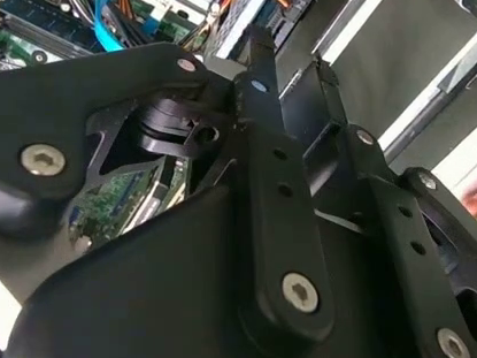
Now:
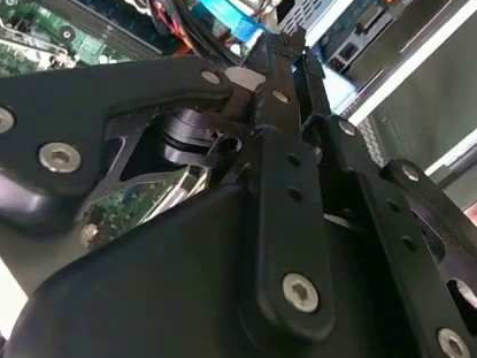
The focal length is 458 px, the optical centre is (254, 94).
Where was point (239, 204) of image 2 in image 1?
on the gripper
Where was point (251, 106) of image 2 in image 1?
moved
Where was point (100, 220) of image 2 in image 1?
[95, 232]
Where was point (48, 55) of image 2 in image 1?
hidden
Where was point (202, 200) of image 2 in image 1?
on the gripper
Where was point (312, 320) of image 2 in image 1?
on the gripper
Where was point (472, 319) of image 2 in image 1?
on the gripper
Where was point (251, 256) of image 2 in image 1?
on the gripper
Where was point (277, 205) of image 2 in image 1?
on the gripper
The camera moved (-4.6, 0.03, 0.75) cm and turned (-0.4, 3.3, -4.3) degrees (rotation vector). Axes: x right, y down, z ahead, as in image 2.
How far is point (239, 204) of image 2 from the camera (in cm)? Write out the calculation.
Match in image 1: it moves with the camera, so can't triangulate
Estimated depth ≈ 8.2 cm
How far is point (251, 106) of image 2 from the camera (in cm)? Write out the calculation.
Match in image 1: it moved, so can't triangulate
Estimated depth ≈ 11.8 cm
